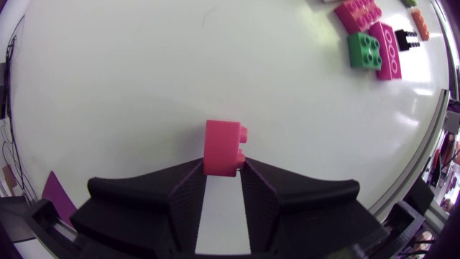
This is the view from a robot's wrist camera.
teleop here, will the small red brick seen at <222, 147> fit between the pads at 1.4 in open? Yes.
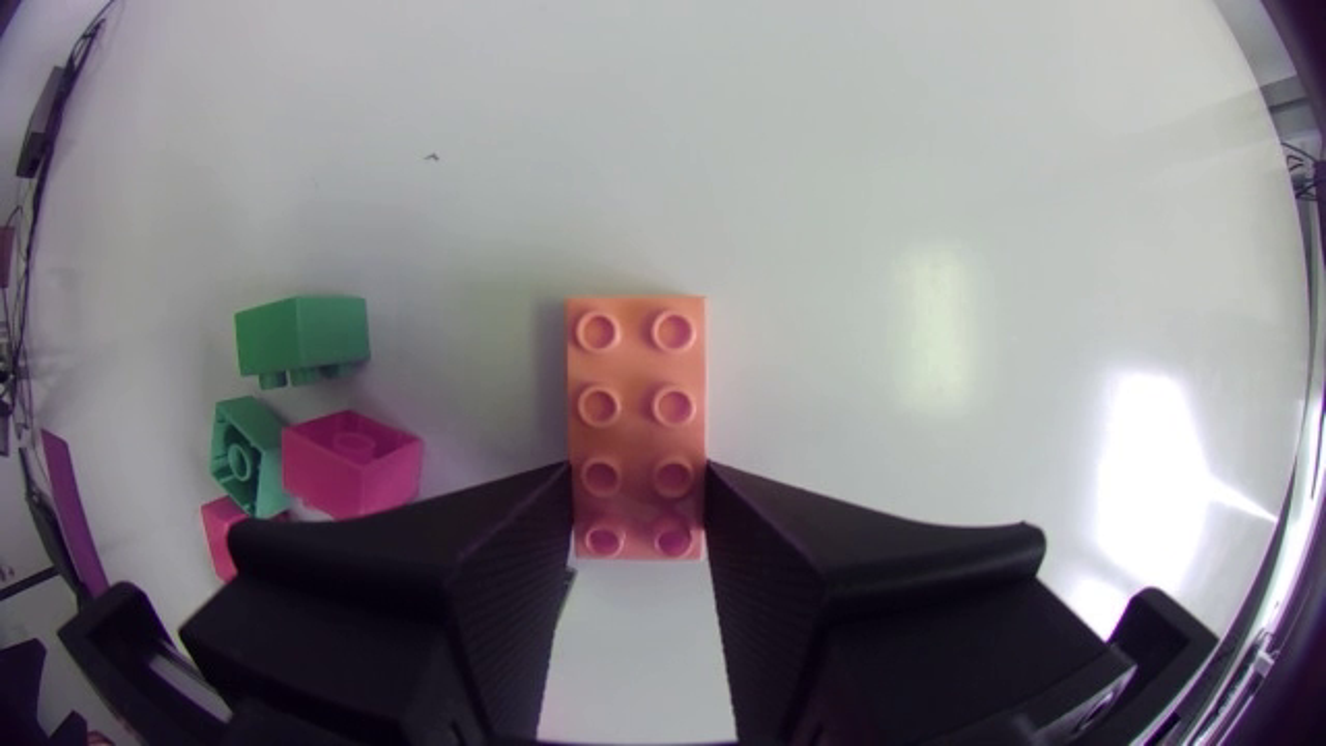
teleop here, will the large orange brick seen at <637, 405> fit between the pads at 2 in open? Yes.
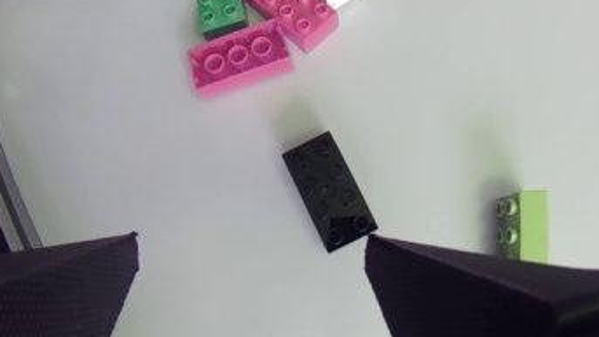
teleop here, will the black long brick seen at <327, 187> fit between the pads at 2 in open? Yes.
